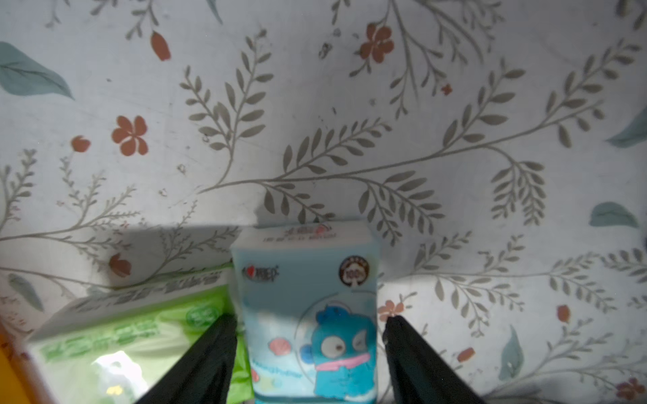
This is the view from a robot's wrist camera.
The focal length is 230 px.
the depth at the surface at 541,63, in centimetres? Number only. 9.2
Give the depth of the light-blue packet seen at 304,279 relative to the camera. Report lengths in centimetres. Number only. 7.8
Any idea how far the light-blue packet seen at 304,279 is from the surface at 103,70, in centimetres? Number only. 11.3
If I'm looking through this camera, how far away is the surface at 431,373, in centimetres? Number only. 6.1
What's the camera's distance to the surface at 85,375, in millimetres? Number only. 94
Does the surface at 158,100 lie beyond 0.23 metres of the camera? no
